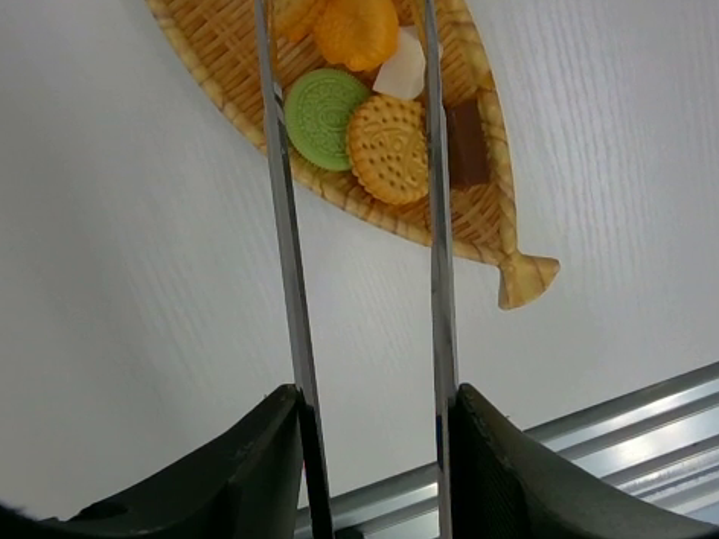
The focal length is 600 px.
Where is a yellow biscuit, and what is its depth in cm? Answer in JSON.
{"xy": [386, 130], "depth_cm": 25.7}
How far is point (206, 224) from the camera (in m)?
0.29
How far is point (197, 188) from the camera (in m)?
0.29
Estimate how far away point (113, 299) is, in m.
0.30
